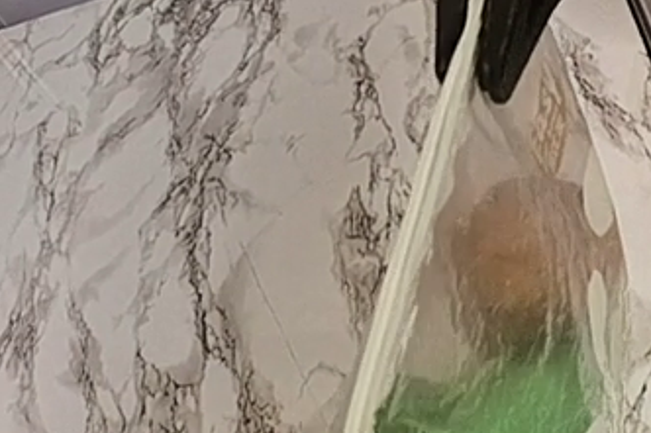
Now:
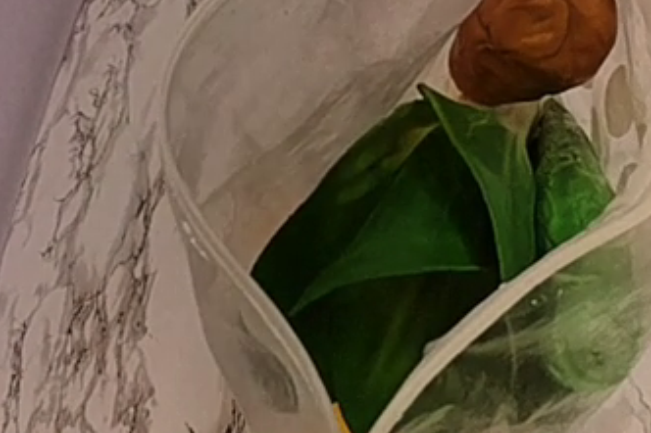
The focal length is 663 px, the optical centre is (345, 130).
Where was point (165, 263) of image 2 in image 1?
out of view
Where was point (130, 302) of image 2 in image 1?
out of view
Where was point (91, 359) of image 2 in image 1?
out of view
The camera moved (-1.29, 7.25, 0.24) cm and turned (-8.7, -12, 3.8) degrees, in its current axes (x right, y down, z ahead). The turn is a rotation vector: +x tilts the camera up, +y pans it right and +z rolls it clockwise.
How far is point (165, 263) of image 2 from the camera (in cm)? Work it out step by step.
In image 1: out of view, so can't triangulate
Depth by eye ≈ 45.8 cm
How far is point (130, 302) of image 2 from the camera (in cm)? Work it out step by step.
In image 1: out of view, so can't triangulate
Depth by eye ≈ 45.8 cm
